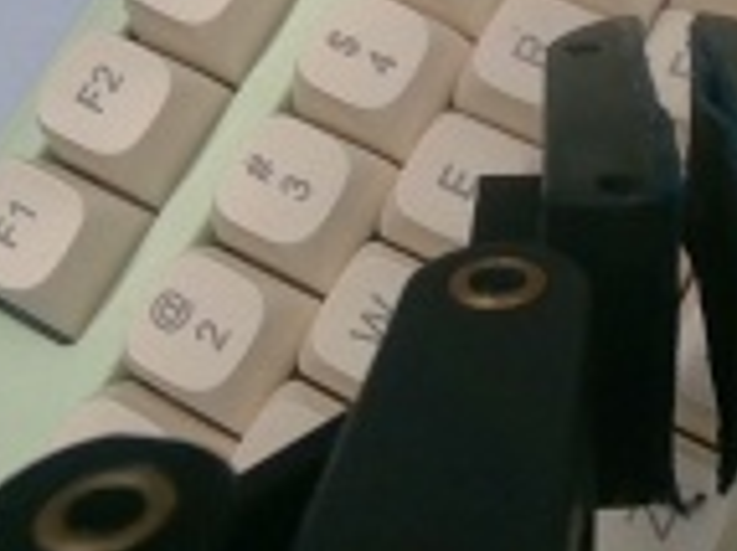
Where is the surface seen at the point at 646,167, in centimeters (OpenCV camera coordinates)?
(2.1, -0.8, 8.4)

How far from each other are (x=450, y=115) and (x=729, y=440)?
0.059m

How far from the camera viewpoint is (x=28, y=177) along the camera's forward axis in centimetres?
14.5

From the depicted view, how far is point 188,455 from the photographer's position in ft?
0.224

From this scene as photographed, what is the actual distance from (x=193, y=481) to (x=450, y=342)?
0.017m

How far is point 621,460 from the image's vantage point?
0.281ft

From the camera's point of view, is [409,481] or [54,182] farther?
[54,182]

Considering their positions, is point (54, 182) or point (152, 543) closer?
point (152, 543)

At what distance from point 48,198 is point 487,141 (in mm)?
53

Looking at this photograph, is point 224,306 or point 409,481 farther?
point 224,306

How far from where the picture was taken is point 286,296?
0.136m

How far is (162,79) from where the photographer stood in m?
0.145

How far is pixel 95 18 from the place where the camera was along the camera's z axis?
6.21 inches

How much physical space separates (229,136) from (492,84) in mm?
35

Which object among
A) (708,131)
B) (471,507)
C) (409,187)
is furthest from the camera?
(409,187)

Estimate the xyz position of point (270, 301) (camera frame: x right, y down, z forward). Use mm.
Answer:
(-10, 3, 134)

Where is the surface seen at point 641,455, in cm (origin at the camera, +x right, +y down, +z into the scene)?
(2.1, 1.4, 8.5)

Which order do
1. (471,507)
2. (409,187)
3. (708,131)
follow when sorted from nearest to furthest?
1. (471,507)
2. (708,131)
3. (409,187)

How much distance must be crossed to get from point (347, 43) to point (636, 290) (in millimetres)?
68

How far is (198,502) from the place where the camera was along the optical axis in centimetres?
6.5

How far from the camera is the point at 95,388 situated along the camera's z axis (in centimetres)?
14.6

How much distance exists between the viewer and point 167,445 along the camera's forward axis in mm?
69
